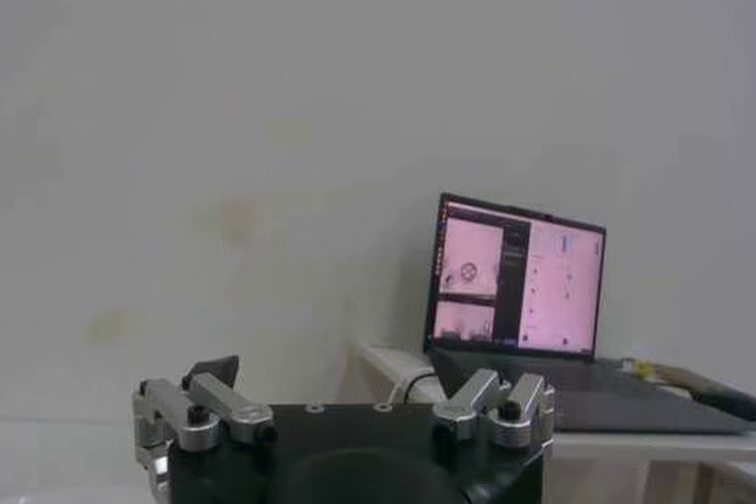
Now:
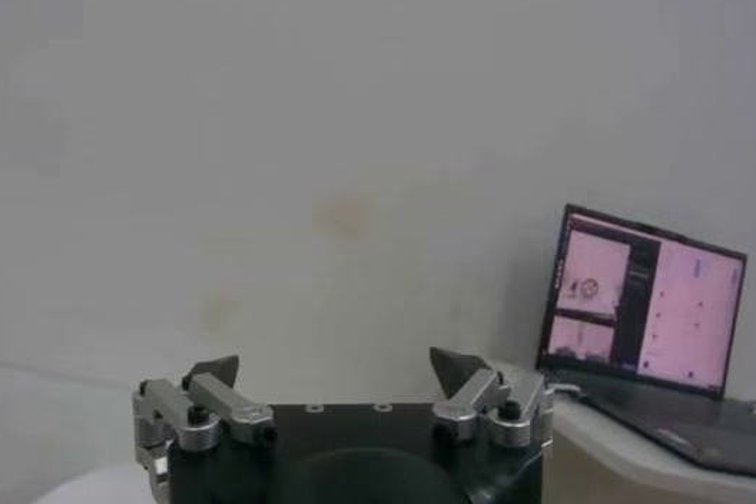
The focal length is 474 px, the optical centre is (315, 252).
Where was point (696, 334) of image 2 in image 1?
[567, 304]
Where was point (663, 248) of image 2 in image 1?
[533, 228]
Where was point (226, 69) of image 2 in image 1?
[89, 78]
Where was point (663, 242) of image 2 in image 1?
[533, 223]
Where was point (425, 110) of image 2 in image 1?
[302, 110]
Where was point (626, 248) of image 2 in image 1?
[499, 231]
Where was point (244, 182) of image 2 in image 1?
[119, 194]
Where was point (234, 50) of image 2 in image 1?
[95, 58]
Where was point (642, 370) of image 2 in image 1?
[522, 343]
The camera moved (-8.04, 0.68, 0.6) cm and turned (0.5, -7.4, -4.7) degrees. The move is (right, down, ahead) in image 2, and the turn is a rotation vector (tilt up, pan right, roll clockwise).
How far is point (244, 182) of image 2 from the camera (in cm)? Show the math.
Same point in image 1: (119, 194)
Lens distortion: small
Corrected for the turn = (119, 194) rotated by (-0.5, 7.4, 4.7) degrees = (192, 188)
Disparity in x = 192 - 244 = -52 px
Pixels from centre = 192 - 315 = -123 px
Depth = (focal length * move right - pixels from centre * move ahead) / disparity = (474 * (-8.04) - (-123) * 0.6) / (-52) = (-3810.96 - (-73.8)) / (-52) = -3737.16 / (-52) = 71.9 cm
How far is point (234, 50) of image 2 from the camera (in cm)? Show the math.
Same point in image 1: (95, 58)
Lens distortion: small
Corrected for the turn = (95, 58) rotated by (-0.5, 7.4, 4.7) degrees = (181, 58)
Disparity in x = 181 - 234 = -53 px
Pixels from centre = 181 - 315 = -134 px
Depth = (focal length * move right - pixels from centre * move ahead) / disparity = (474 * (-8.04) - (-134) * 0.6) / (-53) = (-3810.96 - (-80.4)) / (-53) = -3730.56 / (-53) = 70.4 cm
